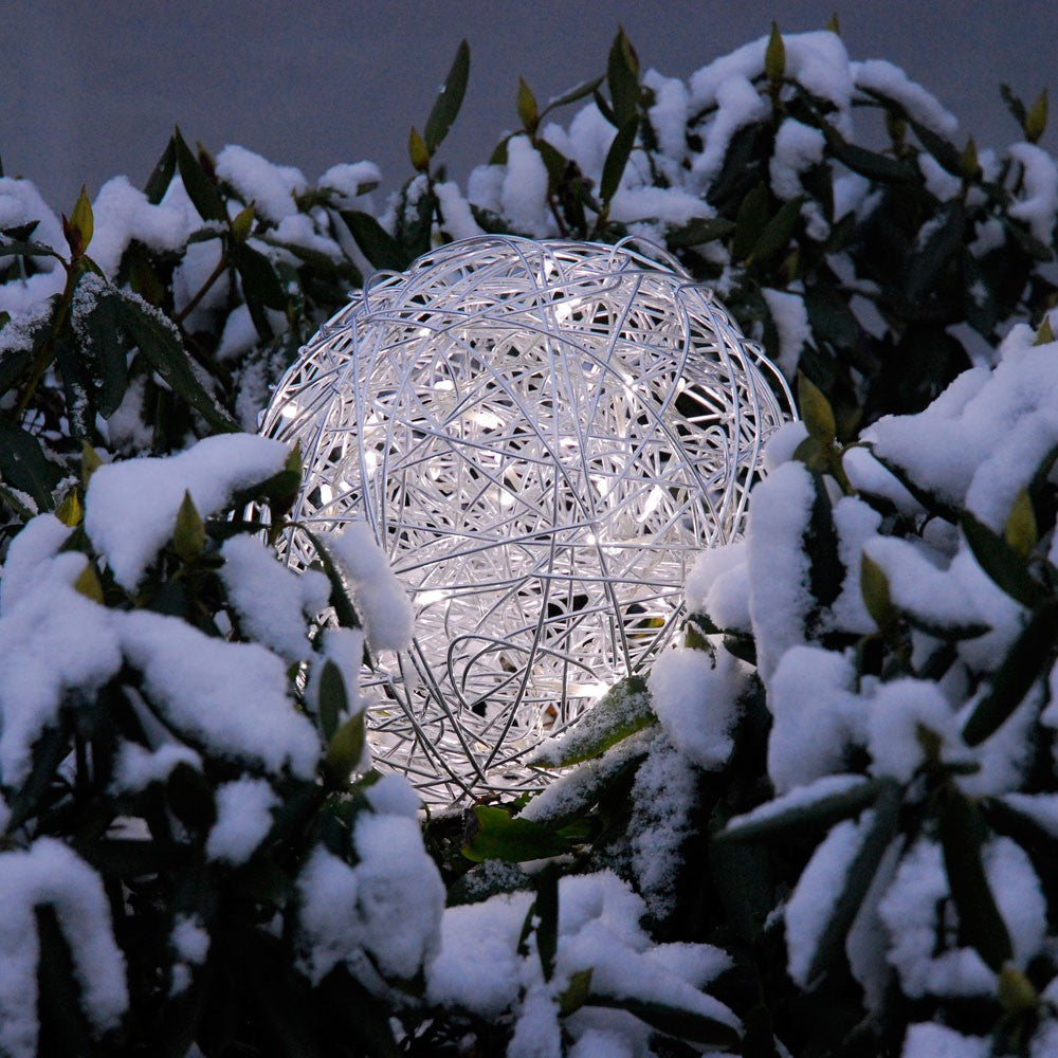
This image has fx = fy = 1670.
wondering how long the dark green leaf at column 856, row 880 is Approx. 10.1 cm.
Tell me the width of the snow covered leaf at column 837, row 888 in the real world. Approx. 3.0 cm.
